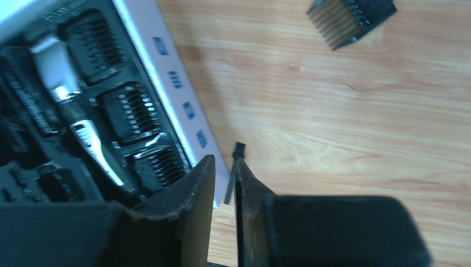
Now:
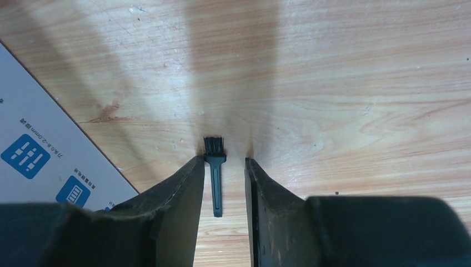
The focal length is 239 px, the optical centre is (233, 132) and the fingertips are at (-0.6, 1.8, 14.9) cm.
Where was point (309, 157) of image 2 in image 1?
[291, 170]
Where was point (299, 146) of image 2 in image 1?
[287, 161]
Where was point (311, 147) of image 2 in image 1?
[293, 163]
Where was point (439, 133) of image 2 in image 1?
[363, 172]
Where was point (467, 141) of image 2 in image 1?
[378, 181]
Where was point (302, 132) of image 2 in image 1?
[290, 152]
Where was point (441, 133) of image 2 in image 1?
[364, 172]
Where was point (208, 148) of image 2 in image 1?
[237, 149]
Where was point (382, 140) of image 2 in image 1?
[332, 169]
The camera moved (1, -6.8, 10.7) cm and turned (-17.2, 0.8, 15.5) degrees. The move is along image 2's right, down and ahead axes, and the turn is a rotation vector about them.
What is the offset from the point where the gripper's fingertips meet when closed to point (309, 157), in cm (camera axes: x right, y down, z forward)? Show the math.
In image 1: (291, 170)
Lens distortion: small
Corrected for the turn = (291, 170) rotated by (17.2, -0.8, -15.5) degrees = (286, 82)
Shift in y = 82 - 157 = -75 px
Pixels from centre = 82 - 132 = -50 px
Depth = (focal length * move down - pixels from centre * move ahead) / shift = (239 * (-6.8) - (-50) * 10.7) / (-75) = (-1625.2 - (-535)) / (-75) = -1090.2 / (-75) = 14.5 cm
Right of the camera = (x - centre x) * depth / focal length = (309 - 233) * 14.5 / 239 = 4.6 cm
Down from the camera = (y - centre y) * depth / focal length = (157 - 132) * 14.5 / 239 = 1.5 cm
Offset = (right, down, depth) - fingertips = (4.6, 1.5, 14.5) - (-0.6, 1.8, 14.9) = (5.2, -0.3, -0.4) cm
Would the fingertips close on that exact spot? no
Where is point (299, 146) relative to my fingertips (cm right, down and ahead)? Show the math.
In image 1: (287, 161)
Lens distortion: small
Corrected for the turn = (287, 161) rotated by (17.2, -0.8, -15.5) degrees = (281, 74)
Shift in y = 74 - 146 = -72 px
Pixels from centre = 74 - 132 = -58 px
Depth = (focal length * move down - pixels from centre * move ahead) / shift = (239 * (-6.8) - (-58) * 10.7) / (-72) = (-1625.2 - (-620.6)) / (-72) = -1004.6 / (-72) = 14.0 cm
Right of the camera = (x - centre x) * depth / focal length = (299 - 233) * 14.0 / 239 = 3.9 cm
Down from the camera = (y - centre y) * depth / focal length = (146 - 132) * 14.0 / 239 = 0.8 cm
Offset = (right, down, depth) - fingertips = (3.9, 0.8, 14.0) - (-0.6, 1.8, 14.9) = (4.5, -1.0, -0.9) cm
Would the fingertips close on that exact spot? maybe
